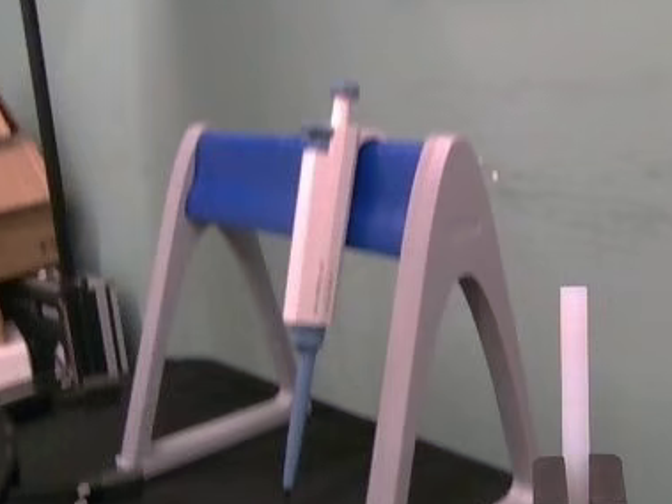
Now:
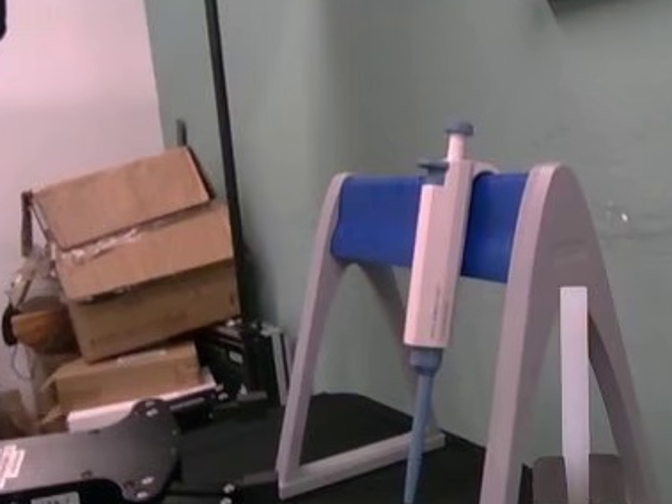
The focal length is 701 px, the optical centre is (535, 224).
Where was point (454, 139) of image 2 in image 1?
[339, 101]
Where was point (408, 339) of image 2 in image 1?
[289, 314]
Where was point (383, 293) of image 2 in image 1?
[243, 253]
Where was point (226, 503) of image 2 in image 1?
out of view
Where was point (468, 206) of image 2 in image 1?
[354, 175]
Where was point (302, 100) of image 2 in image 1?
[129, 27]
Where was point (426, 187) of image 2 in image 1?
[308, 154]
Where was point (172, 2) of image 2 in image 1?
out of view
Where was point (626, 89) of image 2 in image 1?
[502, 46]
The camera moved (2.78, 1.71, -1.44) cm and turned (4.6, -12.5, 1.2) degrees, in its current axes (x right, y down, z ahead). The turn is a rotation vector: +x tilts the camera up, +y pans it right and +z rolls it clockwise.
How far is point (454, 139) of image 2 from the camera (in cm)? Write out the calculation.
Same point in image 1: (339, 101)
Lens distortion: small
With the camera's turn undone = (339, 101) rotated by (-4.6, 12.5, -1.2) degrees = (496, 164)
Shift in x = 496 - 454 = 42 px
Pixels from centre = 496 - 535 = -39 px
Depth = (focal length · move right - pixels from centre · move ahead) / shift = (701 · 2.78 - (-39) · (-1.44)) / 42 = (1948.78 - 56.16) / 42 = 1892.62 / 42 = 45.1 cm
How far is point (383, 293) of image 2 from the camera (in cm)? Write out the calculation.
Same point in image 1: (243, 253)
Lens distortion: small
With the camera's turn undone = (243, 253) rotated by (-4.6, 12.5, -1.2) degrees = (410, 311)
Shift in x = 410 - 383 = 27 px
Pixels from centre = 410 - 535 = -125 px
Depth = (focal length · move right - pixels from centre · move ahead) / shift = (701 · 2.78 - (-125) · (-1.44)) / 27 = (1948.78 - 180) / 27 = 1768.78 / 27 = 65.5 cm
